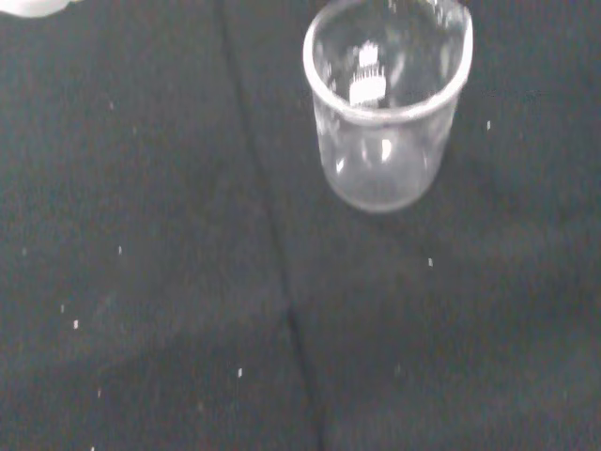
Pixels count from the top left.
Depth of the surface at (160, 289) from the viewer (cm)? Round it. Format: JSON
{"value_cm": 24}

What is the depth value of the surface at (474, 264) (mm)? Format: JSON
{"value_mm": 236}

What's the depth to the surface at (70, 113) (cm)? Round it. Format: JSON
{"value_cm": 28}

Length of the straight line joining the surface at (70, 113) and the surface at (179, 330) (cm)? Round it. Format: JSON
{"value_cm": 13}

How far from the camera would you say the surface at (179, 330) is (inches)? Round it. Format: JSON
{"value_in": 9}

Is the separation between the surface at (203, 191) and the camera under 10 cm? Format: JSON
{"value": false}

